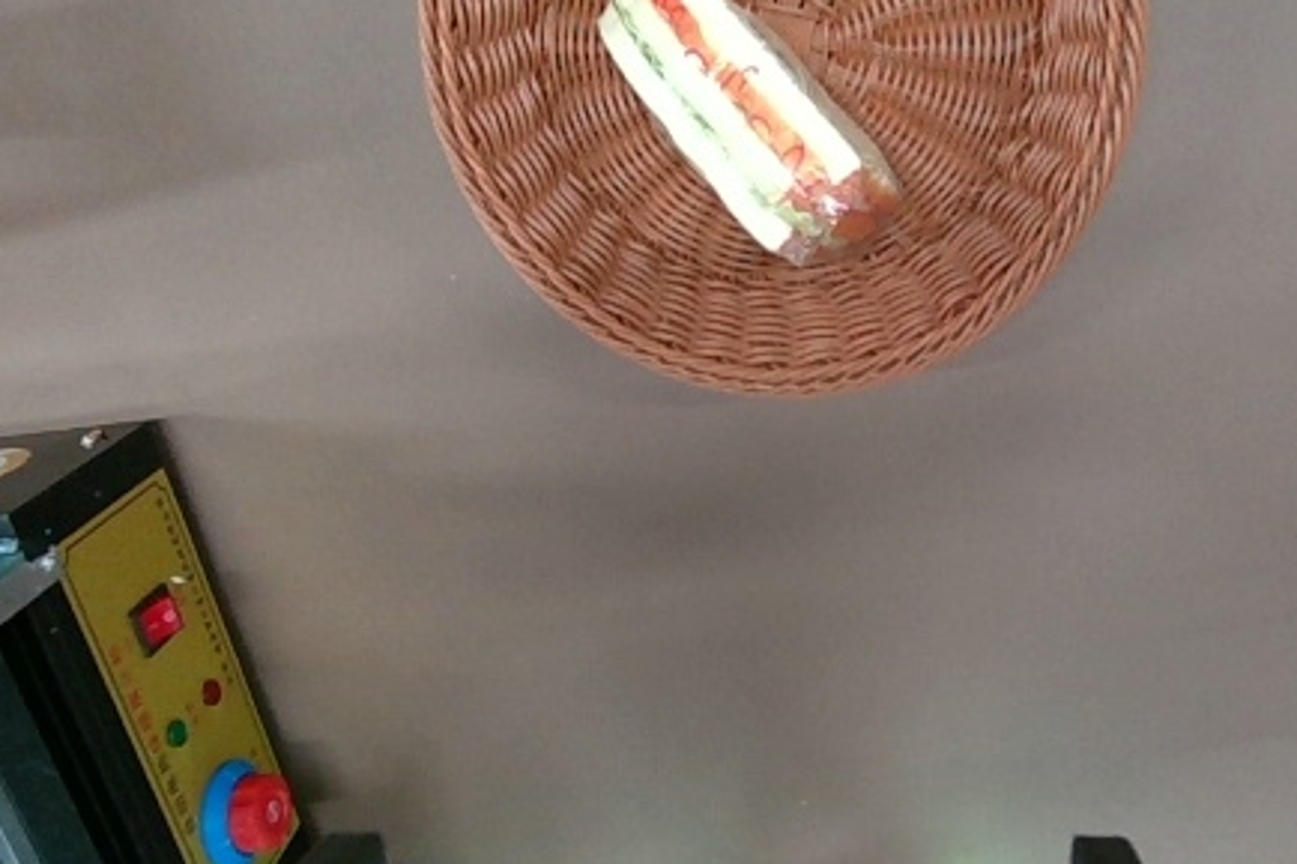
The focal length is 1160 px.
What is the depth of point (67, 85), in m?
0.527
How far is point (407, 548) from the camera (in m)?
0.622
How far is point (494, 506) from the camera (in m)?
0.612
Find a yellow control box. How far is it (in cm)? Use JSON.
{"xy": [162, 680], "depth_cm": 56.7}
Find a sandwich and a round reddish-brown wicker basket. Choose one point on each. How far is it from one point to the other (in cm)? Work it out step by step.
Sandwich: at (748, 106), depth ≈ 43.3 cm
Round reddish-brown wicker basket: at (1005, 198), depth ≈ 51.6 cm
Offset across the image ≈ 11.0 cm
Depth offset = 51.6 - 43.3 = 8.3 cm
Total distance = √(offset across the image² + depth offset²) = √(11.0² + 8.3²) = 13.8 cm
